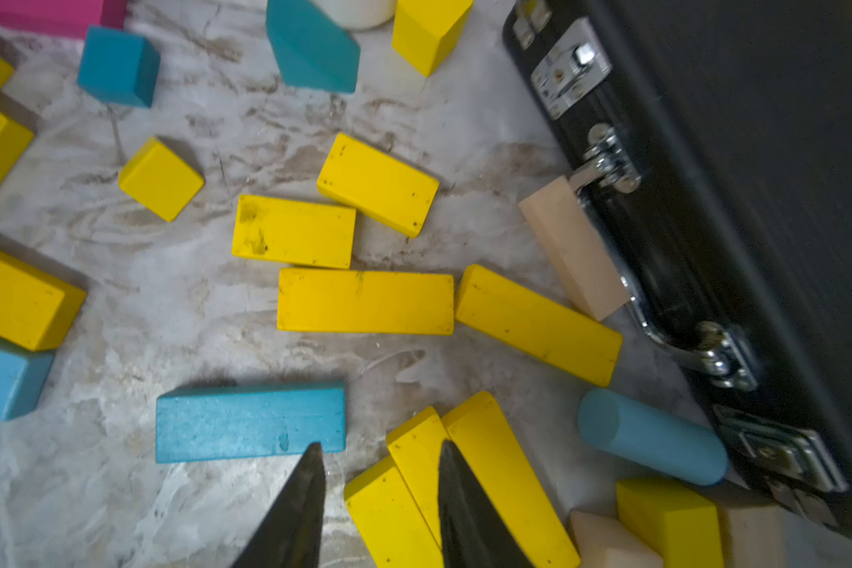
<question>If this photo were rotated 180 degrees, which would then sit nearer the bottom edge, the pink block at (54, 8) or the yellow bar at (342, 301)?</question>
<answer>the pink block</answer>
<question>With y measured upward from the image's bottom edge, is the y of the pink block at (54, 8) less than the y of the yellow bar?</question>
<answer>no</answer>
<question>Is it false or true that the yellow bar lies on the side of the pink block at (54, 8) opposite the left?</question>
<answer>true</answer>
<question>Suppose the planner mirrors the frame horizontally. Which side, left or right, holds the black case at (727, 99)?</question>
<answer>left</answer>
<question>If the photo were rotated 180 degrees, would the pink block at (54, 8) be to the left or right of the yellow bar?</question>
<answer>right</answer>
